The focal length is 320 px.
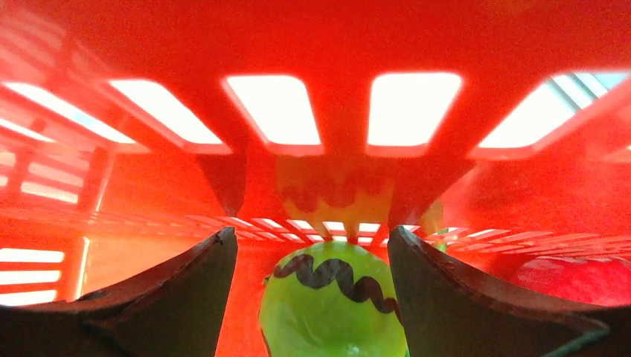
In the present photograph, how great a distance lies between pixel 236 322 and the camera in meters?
0.217

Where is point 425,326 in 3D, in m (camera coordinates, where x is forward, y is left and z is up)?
(0.097, -0.035, -0.045)

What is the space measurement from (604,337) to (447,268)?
4.3cm

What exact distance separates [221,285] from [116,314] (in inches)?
2.44

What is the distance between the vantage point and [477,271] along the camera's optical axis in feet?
0.262

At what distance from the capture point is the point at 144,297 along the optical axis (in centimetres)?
6.6

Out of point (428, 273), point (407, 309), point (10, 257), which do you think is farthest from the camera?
point (10, 257)

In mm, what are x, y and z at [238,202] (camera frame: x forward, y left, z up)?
(121, 28, -9)

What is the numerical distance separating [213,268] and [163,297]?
3.6 centimetres

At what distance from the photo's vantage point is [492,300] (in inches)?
2.42

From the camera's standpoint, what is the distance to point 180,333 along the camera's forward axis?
8.3 cm

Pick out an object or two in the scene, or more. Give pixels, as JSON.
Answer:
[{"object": "green round toy fruit", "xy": [335, 316]}]

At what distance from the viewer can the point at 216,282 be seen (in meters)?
0.112

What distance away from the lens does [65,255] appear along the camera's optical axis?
230mm

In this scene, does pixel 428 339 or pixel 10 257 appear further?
pixel 10 257

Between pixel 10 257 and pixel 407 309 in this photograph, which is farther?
pixel 10 257

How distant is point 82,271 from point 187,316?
0.687 ft

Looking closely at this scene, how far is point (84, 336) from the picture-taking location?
52mm
